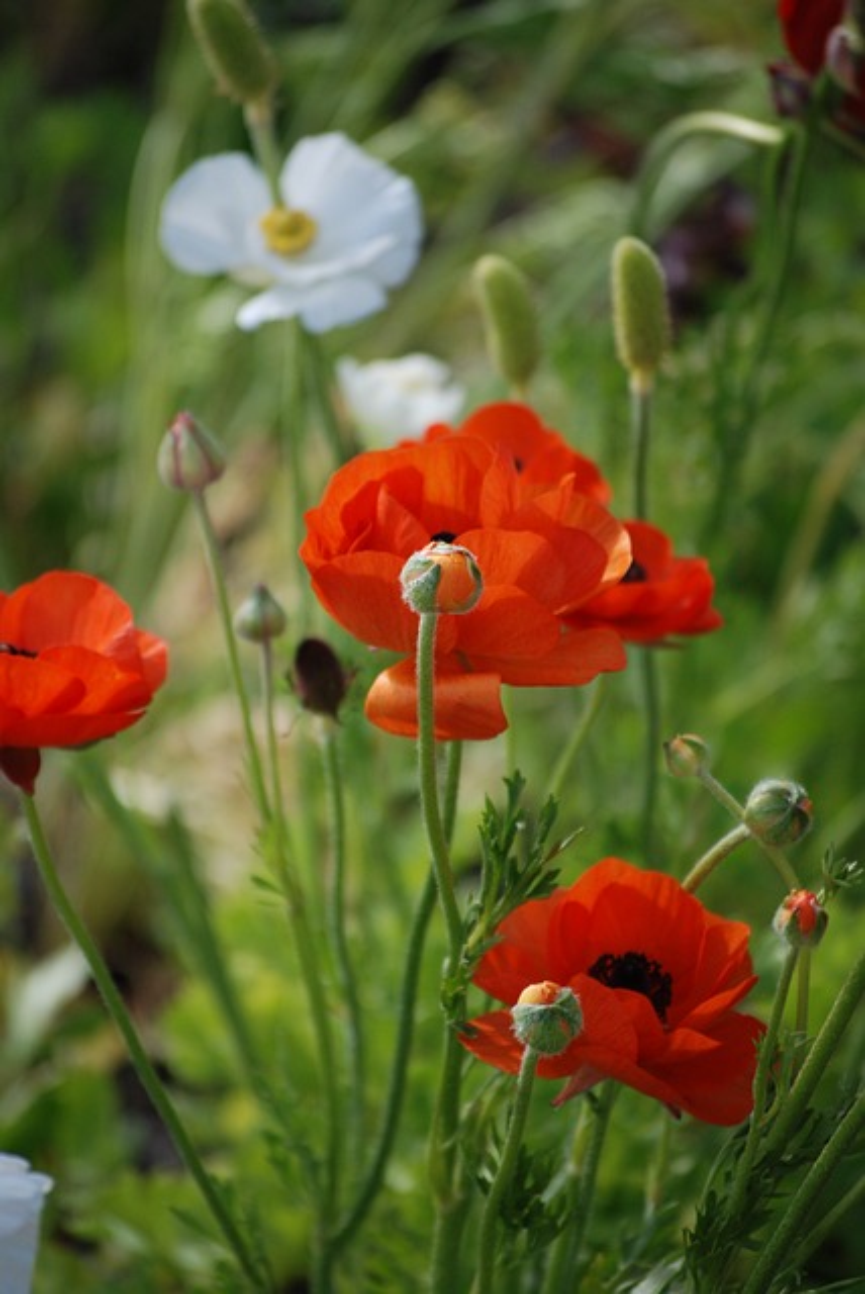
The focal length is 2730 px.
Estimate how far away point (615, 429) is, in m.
0.858
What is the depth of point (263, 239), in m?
0.732
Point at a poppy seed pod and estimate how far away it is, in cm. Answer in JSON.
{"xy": [639, 310], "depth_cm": 64.8}
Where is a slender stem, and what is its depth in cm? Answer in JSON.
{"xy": [136, 1050], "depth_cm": 57.7}
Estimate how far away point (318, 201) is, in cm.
74.8
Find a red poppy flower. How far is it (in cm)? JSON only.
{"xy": [508, 555], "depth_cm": 53.8}
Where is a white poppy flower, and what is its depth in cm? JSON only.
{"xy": [298, 233], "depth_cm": 73.1}
